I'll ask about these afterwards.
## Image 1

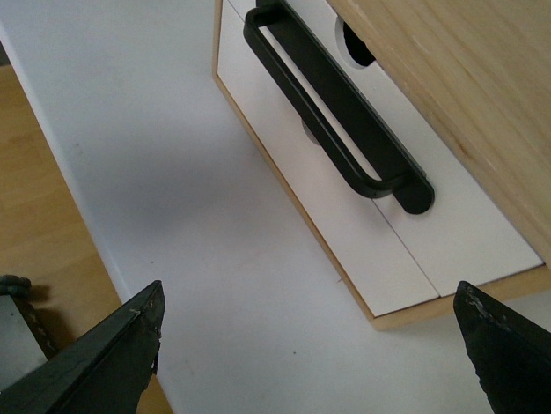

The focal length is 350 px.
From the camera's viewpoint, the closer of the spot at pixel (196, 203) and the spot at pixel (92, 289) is the spot at pixel (196, 203).
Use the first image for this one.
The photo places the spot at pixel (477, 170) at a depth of 175 millimetres.
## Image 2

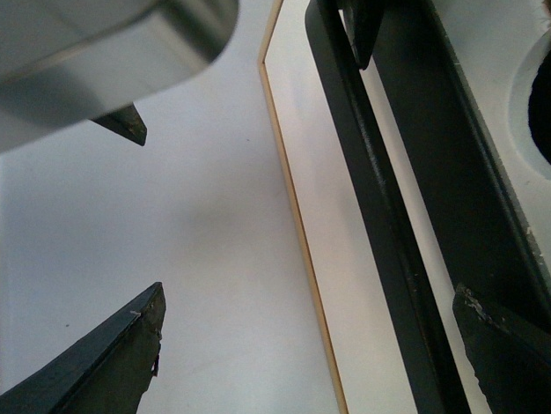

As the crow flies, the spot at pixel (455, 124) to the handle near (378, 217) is 39 millimetres.
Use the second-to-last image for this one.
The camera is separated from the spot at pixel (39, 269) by 985 millimetres.
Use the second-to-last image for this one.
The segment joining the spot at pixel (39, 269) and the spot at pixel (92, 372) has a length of 1128 millimetres.
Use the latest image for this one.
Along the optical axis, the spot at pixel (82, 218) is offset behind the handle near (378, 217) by 134 millimetres.
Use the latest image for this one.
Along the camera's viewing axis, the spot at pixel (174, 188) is 251 millimetres out.
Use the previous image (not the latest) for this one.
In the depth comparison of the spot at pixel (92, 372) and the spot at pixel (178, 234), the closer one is the spot at pixel (92, 372).
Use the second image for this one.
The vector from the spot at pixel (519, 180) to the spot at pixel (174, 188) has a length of 209 millimetres.
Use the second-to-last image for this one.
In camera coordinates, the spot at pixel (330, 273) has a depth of 353 millimetres.
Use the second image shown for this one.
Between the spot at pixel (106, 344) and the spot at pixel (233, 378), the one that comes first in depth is the spot at pixel (106, 344).
